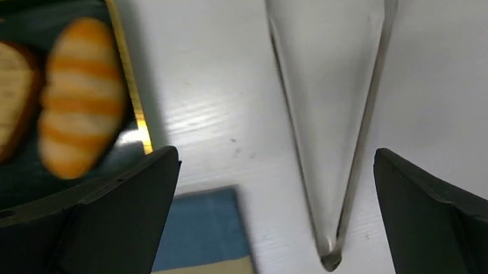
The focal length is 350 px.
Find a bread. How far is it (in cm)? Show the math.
Pixel: (84, 93)
Endpoints: (75, 178), (92, 19)
Size in pixels = sqrt((92 - 75)^2 + (178 - 19)^2) = 160 px
True size ≈ 13.1 cm
Depth = focal length * true size / size in pixels = 350 * 13.1 / 160 = 28.7 cm
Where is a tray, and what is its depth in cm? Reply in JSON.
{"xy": [33, 14], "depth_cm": 28.5}
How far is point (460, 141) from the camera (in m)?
0.30
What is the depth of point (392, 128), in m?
0.30
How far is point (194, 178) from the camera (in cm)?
30.5
